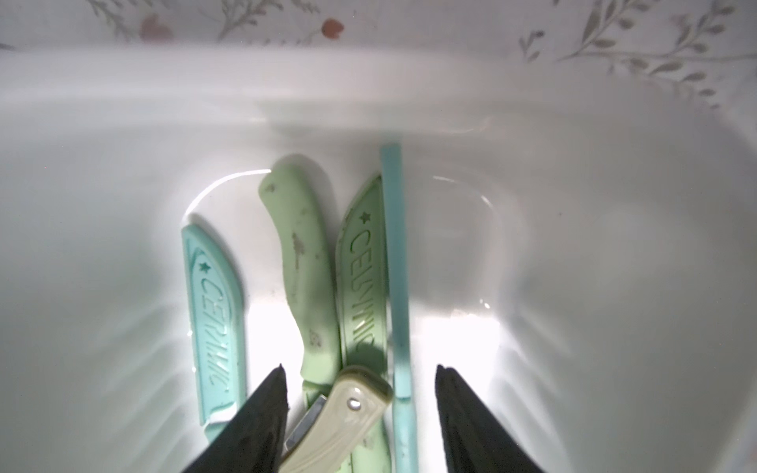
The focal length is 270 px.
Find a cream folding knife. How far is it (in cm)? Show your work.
Location: (348, 413)
Edges: (310, 408), (355, 445)
Size in pixels = √((355 - 310)² + (445 - 408)²) = 58 px
Physical size ≈ 2.4 cm
Distance = focal length · physical size / size in pixels = 270 · 2.4 / 58 = 11.2 cm
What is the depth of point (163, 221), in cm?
10.0
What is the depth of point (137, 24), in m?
0.087
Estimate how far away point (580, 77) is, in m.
0.093
